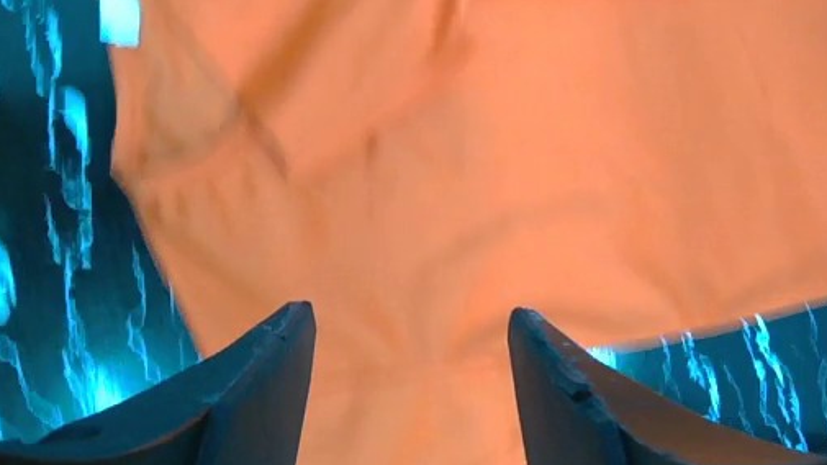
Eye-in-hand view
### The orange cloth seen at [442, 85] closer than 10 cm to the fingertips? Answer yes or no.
No.

